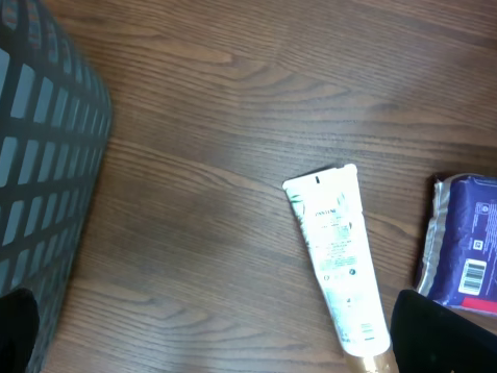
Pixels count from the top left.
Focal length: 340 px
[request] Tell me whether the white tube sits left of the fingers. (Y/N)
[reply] N
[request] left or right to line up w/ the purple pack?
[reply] right
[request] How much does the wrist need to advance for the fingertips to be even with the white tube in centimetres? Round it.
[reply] 20cm
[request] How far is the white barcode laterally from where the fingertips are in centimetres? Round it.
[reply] 25cm to the right
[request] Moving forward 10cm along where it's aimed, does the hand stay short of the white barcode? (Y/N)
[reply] Y
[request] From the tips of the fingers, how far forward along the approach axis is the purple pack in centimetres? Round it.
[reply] 19cm
